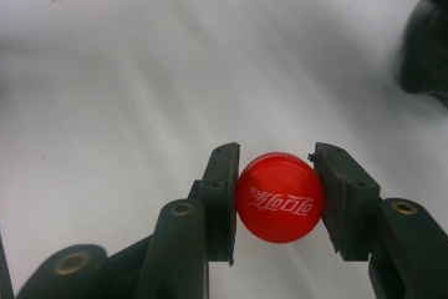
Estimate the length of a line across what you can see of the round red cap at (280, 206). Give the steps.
Actual size ~ 3.0 cm
Opposite edges: (280, 152), (280, 243)
Size in pixels = 243 - 152 = 91 px
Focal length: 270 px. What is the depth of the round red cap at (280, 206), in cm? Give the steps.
Depth = focal length * actual size / size in pixels = 270 * 3.0 / 91 = 8.9 cm
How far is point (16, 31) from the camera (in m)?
0.209
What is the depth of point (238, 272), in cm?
13.7
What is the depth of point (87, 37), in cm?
19.8
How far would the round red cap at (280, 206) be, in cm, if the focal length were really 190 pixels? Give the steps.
Depth = focal length * actual size / size in pixels = 190 * 3.0 / 91 = 6.3 cm
